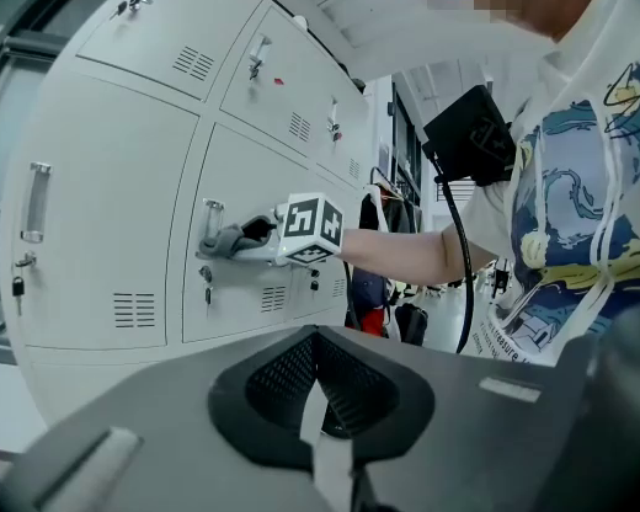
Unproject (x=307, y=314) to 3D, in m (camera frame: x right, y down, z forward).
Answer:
(-0.039, 0.178, 0.556)

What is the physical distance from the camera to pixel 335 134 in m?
0.52

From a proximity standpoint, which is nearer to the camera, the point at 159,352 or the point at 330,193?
the point at 159,352

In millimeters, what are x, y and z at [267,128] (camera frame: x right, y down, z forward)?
(-117, -283, 351)

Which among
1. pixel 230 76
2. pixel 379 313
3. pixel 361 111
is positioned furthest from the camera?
pixel 379 313

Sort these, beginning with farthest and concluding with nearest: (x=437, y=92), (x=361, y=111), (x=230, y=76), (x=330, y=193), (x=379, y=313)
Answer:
(x=437, y=92)
(x=379, y=313)
(x=361, y=111)
(x=330, y=193)
(x=230, y=76)

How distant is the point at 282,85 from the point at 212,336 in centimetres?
60.3

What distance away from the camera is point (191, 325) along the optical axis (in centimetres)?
30.2

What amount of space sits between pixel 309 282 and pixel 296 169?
31.5 centimetres

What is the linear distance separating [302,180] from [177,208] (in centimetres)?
30.1

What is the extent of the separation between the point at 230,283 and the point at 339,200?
0.42m

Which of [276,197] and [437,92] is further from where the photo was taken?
[437,92]

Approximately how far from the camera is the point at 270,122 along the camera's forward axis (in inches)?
13.85

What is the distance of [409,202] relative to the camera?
1.47 metres

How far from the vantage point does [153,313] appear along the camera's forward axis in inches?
9.73

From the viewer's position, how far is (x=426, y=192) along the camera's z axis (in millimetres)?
4903

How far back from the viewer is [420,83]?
2.72 m

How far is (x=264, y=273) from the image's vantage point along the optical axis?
41.5 centimetres

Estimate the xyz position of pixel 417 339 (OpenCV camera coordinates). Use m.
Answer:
(0.896, 0.780, 1.556)

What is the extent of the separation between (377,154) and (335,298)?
65.93 inches

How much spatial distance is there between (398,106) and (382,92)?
6.965ft

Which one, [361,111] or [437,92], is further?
[437,92]

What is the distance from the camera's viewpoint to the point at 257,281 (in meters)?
0.41
